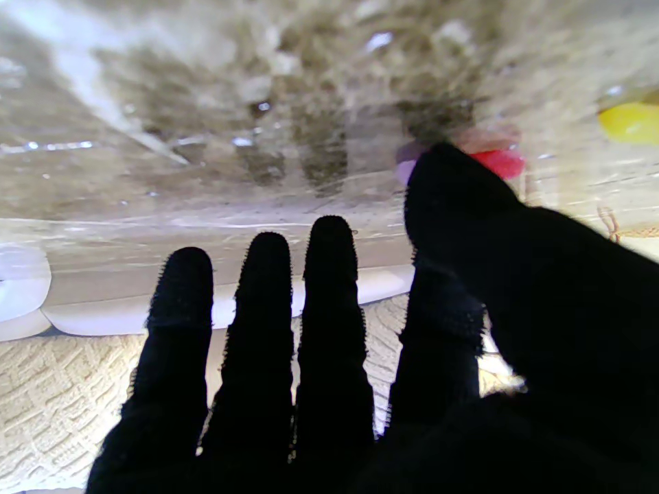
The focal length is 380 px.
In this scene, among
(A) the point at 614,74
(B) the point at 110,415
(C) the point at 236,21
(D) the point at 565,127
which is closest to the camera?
(C) the point at 236,21

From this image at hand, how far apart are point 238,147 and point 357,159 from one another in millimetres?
32

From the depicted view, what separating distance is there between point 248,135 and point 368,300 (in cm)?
37.3

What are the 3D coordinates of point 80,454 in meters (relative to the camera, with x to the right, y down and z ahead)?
(-0.272, 0.227, 0.397)

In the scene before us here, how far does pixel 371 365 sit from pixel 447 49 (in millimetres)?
402

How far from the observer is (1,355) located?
0.446 metres

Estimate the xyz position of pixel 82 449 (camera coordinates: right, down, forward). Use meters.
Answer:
(-0.273, 0.222, 0.399)

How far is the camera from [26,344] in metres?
0.451

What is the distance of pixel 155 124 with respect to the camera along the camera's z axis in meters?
0.068

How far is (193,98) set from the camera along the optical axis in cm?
6.0

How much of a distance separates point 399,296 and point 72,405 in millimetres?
398

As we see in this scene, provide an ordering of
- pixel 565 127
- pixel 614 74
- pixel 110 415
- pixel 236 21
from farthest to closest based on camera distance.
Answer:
pixel 110 415, pixel 565 127, pixel 614 74, pixel 236 21

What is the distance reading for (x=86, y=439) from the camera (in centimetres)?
40.3

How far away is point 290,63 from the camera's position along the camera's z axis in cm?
5.3

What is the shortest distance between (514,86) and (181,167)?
7.4 centimetres

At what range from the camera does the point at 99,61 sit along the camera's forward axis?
0.158 ft

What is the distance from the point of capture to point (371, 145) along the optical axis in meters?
0.088

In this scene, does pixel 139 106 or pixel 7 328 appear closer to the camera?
pixel 139 106

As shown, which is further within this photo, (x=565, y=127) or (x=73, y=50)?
(x=565, y=127)

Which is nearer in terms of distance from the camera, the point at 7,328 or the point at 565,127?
the point at 565,127

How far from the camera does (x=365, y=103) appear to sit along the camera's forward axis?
0.067m

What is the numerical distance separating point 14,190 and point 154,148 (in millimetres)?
54

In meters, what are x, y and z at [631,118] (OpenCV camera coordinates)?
(0.061, -0.026, 0.077)
